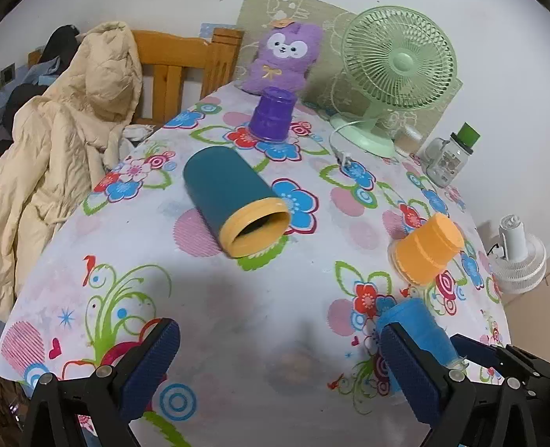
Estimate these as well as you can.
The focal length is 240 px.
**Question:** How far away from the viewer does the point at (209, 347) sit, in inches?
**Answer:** 6.2 inches

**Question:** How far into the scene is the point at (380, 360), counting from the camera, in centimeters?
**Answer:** 18.4 centimeters

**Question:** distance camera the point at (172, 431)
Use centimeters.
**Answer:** 10.6 centimeters

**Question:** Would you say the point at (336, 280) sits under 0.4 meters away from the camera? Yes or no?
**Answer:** Yes

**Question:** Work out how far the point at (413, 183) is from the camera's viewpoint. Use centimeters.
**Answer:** 45.9 centimeters

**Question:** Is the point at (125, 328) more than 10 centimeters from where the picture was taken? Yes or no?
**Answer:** Yes

